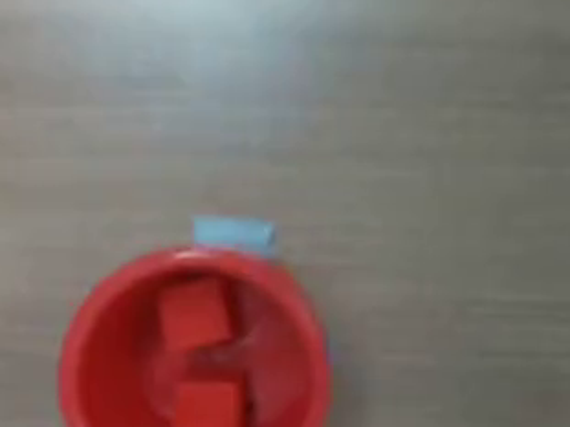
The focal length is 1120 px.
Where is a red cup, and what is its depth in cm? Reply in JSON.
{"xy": [153, 343], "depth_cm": 46.0}
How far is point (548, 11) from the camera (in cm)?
45.7
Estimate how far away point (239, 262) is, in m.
0.391
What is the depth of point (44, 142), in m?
0.459
